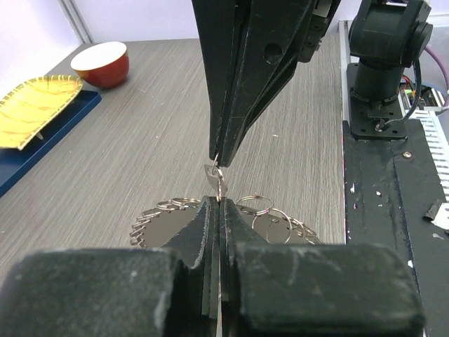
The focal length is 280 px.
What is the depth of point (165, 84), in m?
0.568
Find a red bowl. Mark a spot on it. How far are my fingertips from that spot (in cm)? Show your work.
Where the fingertips would meet: at (218, 203), depth ≈ 14.9 cm
Red bowl: at (92, 63), depth ≈ 58.1 cm
Ahead = object depth - fingertip depth = 58.1 - 14.9 = 43.2 cm
Right of the fingertips ≈ -27.8 cm
Down from the fingertips ≈ -24.5 cm
Straight-line distance = √(ahead² + right² + down²) = √(43.2² + (-27.8)² + (-24.5)²) = 56.9 cm
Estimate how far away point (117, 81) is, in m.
0.570
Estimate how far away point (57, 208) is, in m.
0.384
